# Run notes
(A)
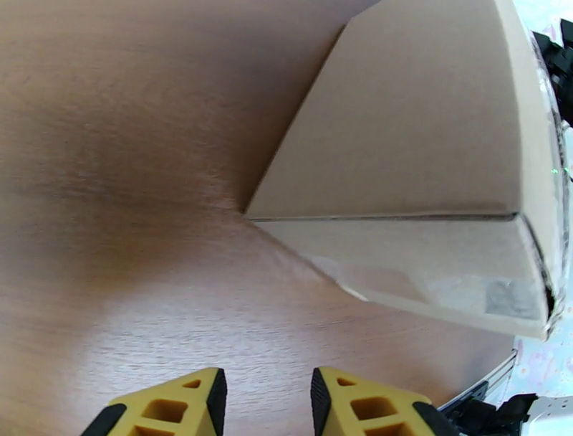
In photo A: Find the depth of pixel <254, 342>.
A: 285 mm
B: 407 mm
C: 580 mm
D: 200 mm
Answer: D: 200 mm
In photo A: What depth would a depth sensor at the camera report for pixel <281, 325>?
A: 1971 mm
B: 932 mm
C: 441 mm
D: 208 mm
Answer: D: 208 mm
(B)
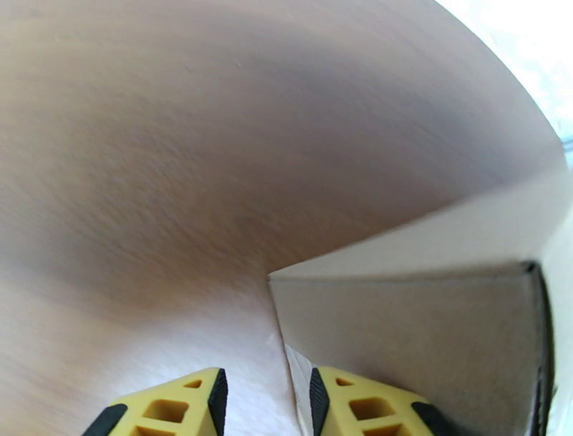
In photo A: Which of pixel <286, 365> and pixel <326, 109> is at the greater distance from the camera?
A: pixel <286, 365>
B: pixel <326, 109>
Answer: A: pixel <286, 365>
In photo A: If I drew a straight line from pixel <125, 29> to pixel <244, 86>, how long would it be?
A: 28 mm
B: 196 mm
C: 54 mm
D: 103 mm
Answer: D: 103 mm
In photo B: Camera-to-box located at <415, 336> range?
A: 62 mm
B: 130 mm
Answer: A: 62 mm
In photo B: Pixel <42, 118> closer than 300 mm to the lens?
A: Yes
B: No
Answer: A: Yes
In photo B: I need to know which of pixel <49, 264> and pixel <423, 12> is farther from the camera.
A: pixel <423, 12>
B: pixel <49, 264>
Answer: A: pixel <423, 12>
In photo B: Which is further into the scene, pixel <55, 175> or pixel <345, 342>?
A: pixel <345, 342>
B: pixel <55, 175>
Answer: B: pixel <55, 175>
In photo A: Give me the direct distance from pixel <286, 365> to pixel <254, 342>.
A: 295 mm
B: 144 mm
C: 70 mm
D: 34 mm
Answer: D: 34 mm
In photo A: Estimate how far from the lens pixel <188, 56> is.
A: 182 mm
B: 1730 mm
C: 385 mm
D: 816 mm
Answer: A: 182 mm
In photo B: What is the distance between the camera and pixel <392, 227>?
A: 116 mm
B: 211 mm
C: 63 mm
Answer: B: 211 mm
